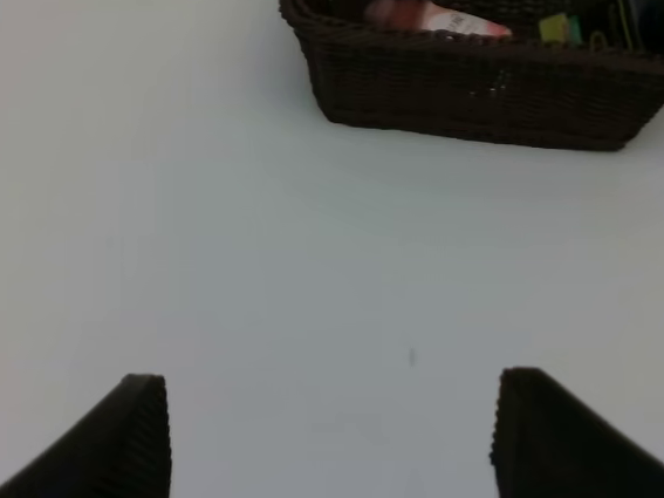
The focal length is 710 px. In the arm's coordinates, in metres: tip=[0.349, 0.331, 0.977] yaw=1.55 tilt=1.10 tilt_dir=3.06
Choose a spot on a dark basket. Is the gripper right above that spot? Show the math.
Dark basket: pixel (481, 100)
Going straight down, the gripper lands: below the picture
Offset right in the picture ≈ 0.140 m
Offset up in the picture ≈ 0.327 m
Picture right, in the arm's axes = (cos(yaw), sin(yaw)) = (cos(1.55), sin(1.55)) = (0.021, 1.000)
Picture up, in the arm's axes = (-sin(yaw), cos(yaw)) = (-1.000, 0.021)
Move = offset right × picture right + offset up × picture up = 0.140 × (0.021, 1.000) + 0.327 × (-1.000, 0.021) = (-0.324, 0.147) m
Goal = tip + move = (0.349, 0.331) + (-0.324, 0.147) = (0.025, 0.478) m
Distance to move = √((-0.324)² + 0.147²) = 0.356 m
Lined up (within 0.02 m)? 0.356 ≥ 0.02, so no
